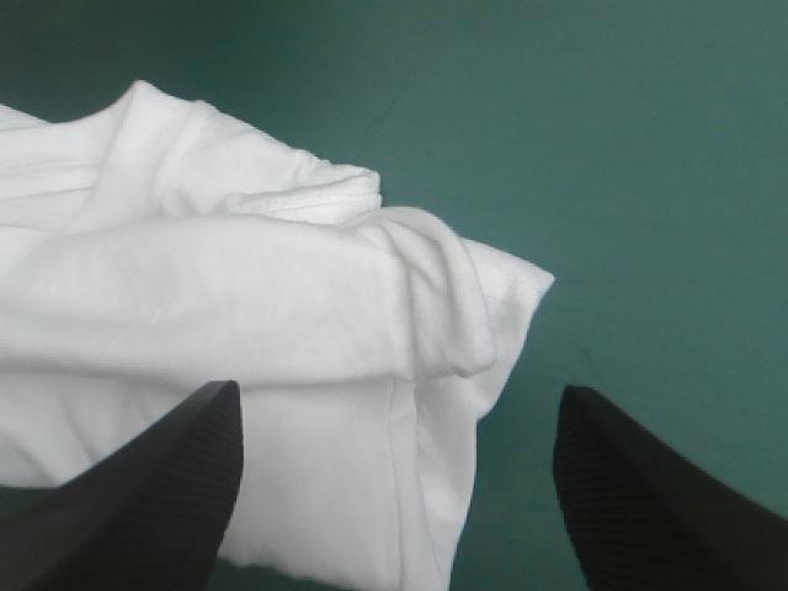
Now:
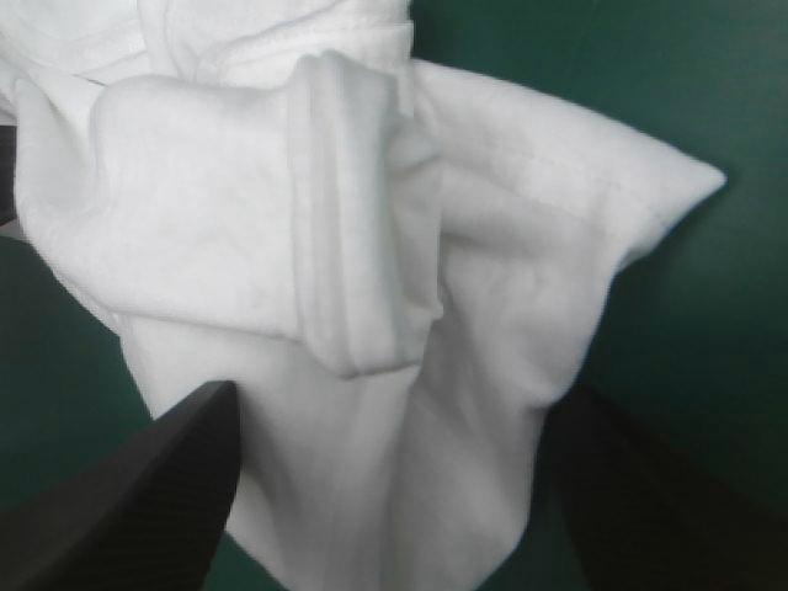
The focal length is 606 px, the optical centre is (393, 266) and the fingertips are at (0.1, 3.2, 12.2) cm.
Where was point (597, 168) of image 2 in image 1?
[507, 273]
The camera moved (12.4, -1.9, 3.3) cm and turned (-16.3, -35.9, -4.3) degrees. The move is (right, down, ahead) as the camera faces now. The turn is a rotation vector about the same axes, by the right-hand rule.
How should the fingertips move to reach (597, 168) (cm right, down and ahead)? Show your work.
Match in image 1: (507, 273)
Lens distortion: small
Without the rotation = (507, 273) rotated by (16.3, 35.9, 4.3) degrees = (1064, 85)
Disparity in x = 1064 - 597 = 467 px
Pixels from centre = 1064 - 393 = 671 px
Depth = (focal length · move right - pixels from centre · move ahead) / disparity = (606 · 12.4 - 671 · 3.3) / 467 = (7514.4 - 2214.3) / 467 = 5300.1 / 467 = 11.3 cm
Right of the camera = (x - centre x) · depth / focal length = (597 - 393) · 11.3 / 606 = 3.8 cm
Down from the camera = (y - centre y) · depth / focal length = (168 - 266) · 11.3 / 606 = -1.8 cm
From the fingertips = (right, down, depth) - fingertips = (3.8, -1.8, 11.3) - (0.1, 3.2, 12.2) = (3.7, -5.0, -0.9) cm
Between the fingers? no
